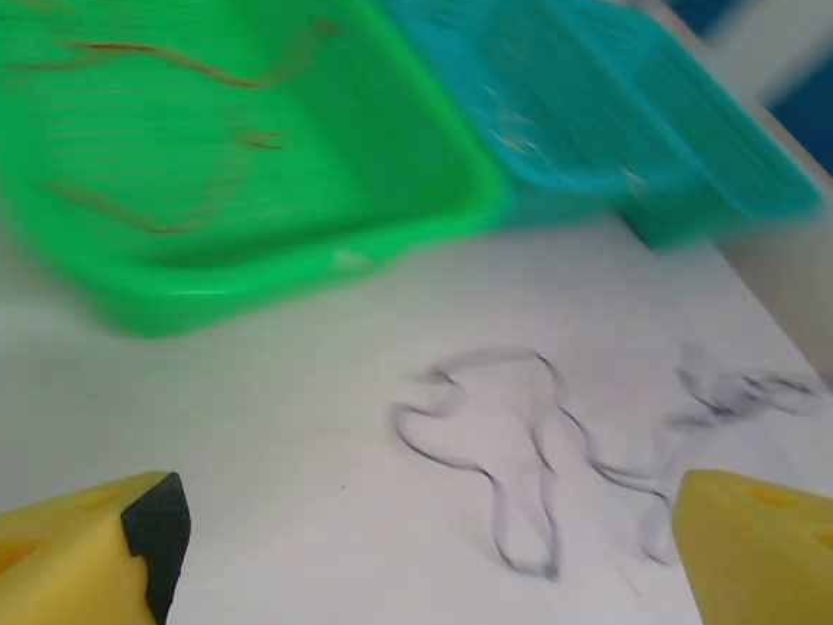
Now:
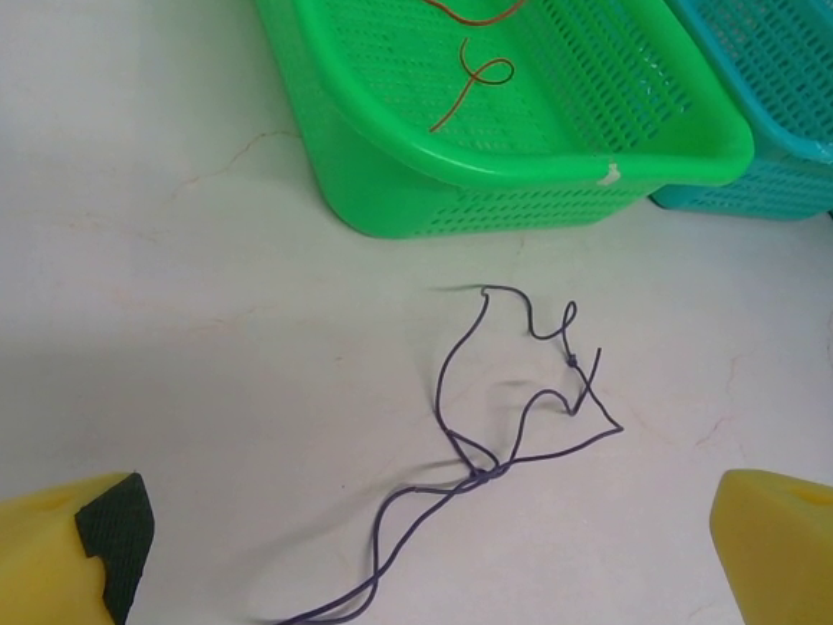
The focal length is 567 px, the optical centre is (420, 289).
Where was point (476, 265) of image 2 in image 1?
[262, 342]
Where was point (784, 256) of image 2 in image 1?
[578, 263]
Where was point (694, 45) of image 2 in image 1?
[447, 99]
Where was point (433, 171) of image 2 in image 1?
[149, 303]
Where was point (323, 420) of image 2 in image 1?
hidden
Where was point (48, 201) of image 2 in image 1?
out of view
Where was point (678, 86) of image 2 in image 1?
[439, 139]
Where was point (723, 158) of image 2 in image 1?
[472, 213]
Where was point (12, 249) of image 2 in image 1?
out of view
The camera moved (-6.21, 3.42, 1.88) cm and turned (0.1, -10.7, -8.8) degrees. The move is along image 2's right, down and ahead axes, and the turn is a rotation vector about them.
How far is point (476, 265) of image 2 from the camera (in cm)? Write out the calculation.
Match in image 1: (262, 342)
Lens distortion: small
Without the rotation = (262, 342) rotated by (-0.1, 10.7, 8.8) degrees = (365, 325)
Shift in x = 365 − 476 = -111 px
Pixels from centre = 365 − 420 = -55 px
Depth = (focal length × move right − pixels from centre × move ahead) / shift = (567 × (-6.21) − (-55) × 1.88) / (-111) = (-3521.07 − (-103.4)) / (-111) = -3417.67 / (-111) = 30.8 cm
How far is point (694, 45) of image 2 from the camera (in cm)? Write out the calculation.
Match in image 1: (447, 99)
Lens distortion: small
Without the rotation = (447, 99) rotated by (-0.1, 10.7, 8.8) degrees = (585, 109)
Shift in x = 585 − 694 = -109 px
Pixels from centre = 585 − 420 = 165 px
Depth = (focal length × move right − pixels from centre × move ahead) / shift = (567 × (-6.21) − 165 × 1.88) / (-109) = (-3521.07 − 310.2) / (-109) = -3831.27 / (-109) = 35.1 cm
